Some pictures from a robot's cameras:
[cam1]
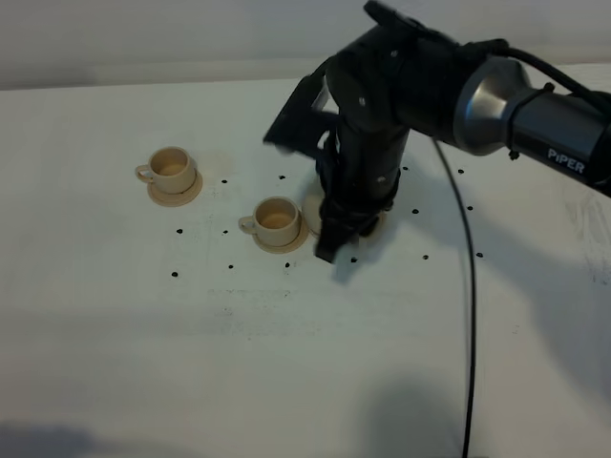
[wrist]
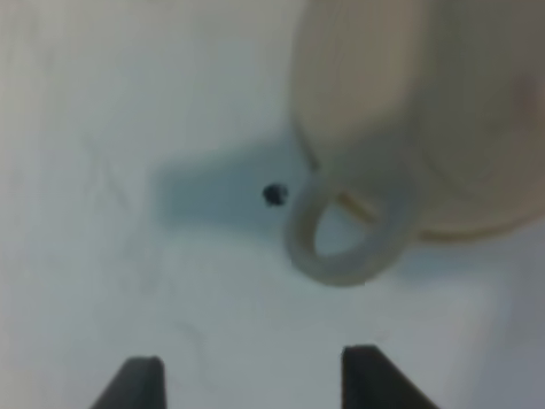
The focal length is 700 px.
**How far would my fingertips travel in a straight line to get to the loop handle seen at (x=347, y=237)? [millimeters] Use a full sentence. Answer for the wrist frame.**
From the fingertips, the distance to the loop handle seen at (x=347, y=237) comes to 120 mm.

